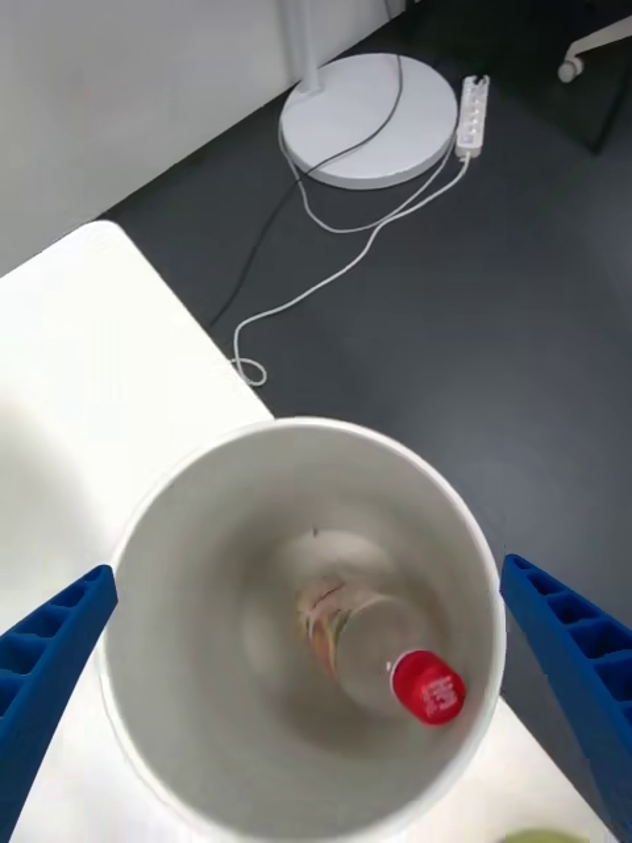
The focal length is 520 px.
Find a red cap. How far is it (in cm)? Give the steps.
Position in the image: (427, 686)
Opposite edges: (398, 661), (457, 714)
Size in pixels = √((457 − 398)² + (714 − 661)²) = 79 px
Physical size ≈ 4.2 cm
Depth = focal length × physical size ÷ size in pixels = 520 × 4.2 ÷ 79 = 27.6 cm
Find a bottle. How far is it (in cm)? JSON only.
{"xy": [381, 653], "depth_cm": 32.1}
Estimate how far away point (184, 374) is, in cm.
58.6
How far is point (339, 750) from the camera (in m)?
0.33
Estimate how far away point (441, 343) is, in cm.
138.0
